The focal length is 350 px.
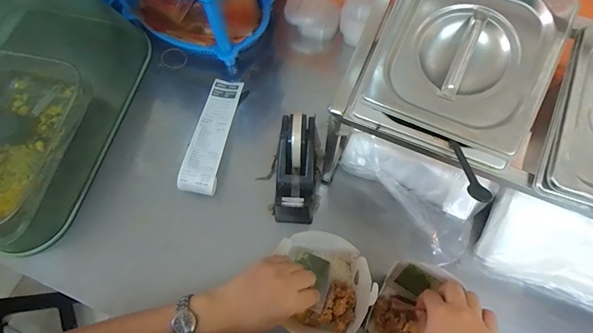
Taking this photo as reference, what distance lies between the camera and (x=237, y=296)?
369 mm

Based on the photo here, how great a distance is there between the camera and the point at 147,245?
0.635 metres

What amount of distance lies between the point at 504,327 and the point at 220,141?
774 millimetres

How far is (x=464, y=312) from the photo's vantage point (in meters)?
0.359

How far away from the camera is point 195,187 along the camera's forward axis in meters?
0.543

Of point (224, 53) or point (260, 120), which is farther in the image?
point (260, 120)

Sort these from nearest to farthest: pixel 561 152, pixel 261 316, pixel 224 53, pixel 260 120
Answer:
pixel 561 152, pixel 261 316, pixel 224 53, pixel 260 120

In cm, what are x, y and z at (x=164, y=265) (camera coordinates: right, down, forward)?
(-25.0, 18.9, 65.6)

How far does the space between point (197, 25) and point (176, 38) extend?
47 mm

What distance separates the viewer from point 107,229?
23.29 inches

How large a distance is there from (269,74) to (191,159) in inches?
13.54

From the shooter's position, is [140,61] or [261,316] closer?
[261,316]

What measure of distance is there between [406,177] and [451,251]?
128 millimetres

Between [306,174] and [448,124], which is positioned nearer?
[448,124]

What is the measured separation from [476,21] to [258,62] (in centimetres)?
46.9

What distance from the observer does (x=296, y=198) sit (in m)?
0.492

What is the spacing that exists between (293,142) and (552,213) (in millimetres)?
400

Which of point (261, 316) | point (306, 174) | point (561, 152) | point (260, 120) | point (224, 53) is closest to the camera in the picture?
point (561, 152)

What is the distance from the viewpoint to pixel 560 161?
1.030 feet

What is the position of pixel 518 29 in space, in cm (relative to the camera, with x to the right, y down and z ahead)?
(22.3, -13.8, 34.8)

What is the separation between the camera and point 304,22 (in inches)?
25.75

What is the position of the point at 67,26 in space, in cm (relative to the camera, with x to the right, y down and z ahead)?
(-50.1, -30.6, 75.6)

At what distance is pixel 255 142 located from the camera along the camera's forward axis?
32.46 inches
